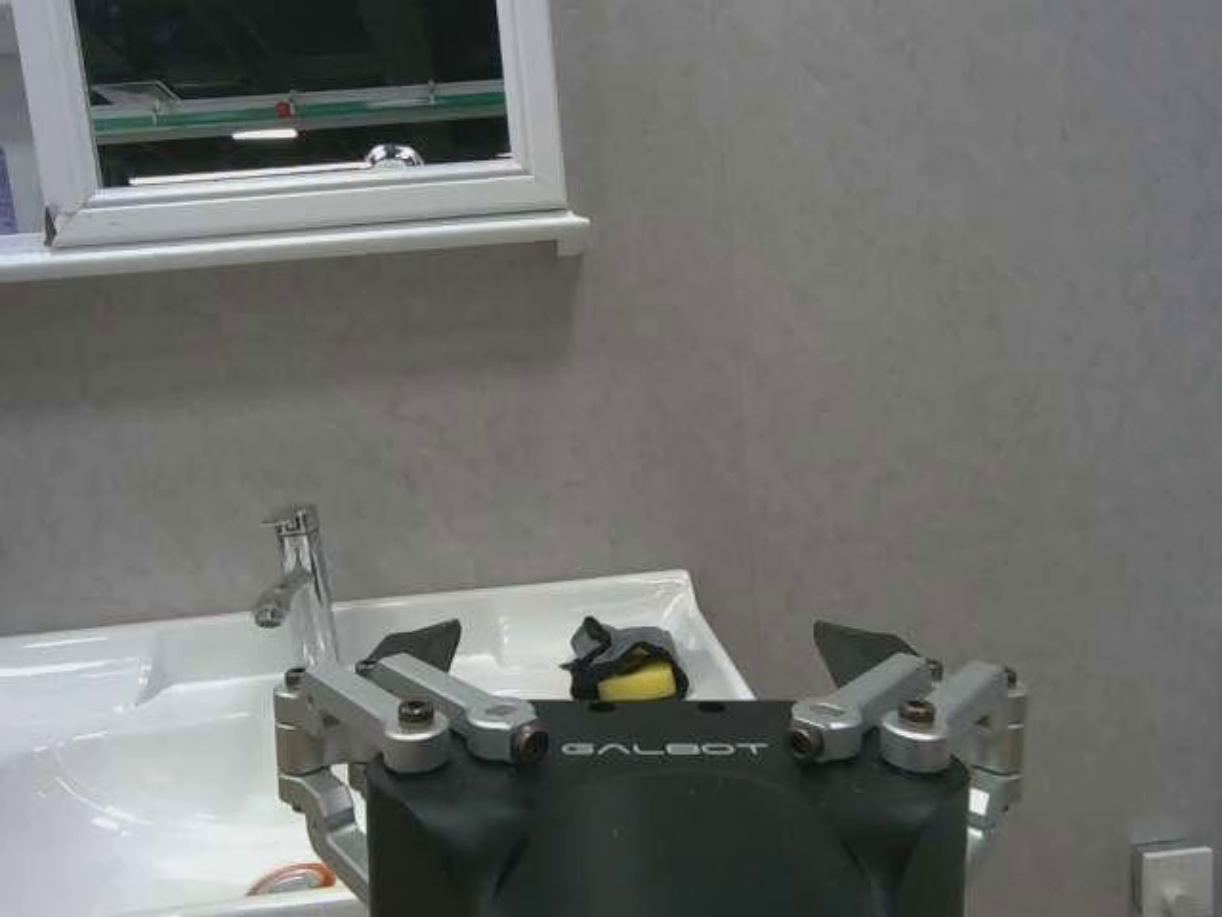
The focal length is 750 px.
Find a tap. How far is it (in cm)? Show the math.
Pixel: (294, 535)
Edge pixels: (280, 512), (298, 653)
Span in pixels = √((298 − 280)² + (653 − 512)²) = 142 px
Actual span ≈ 15.0 cm
Distance = focal length × actual span / span in pixels = 750 × 15.0 / 142 = 79.2 cm
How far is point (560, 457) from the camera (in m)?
0.848
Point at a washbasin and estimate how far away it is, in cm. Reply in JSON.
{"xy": [142, 807], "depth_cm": 69.7}
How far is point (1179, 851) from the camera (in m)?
0.921
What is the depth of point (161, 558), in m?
0.826
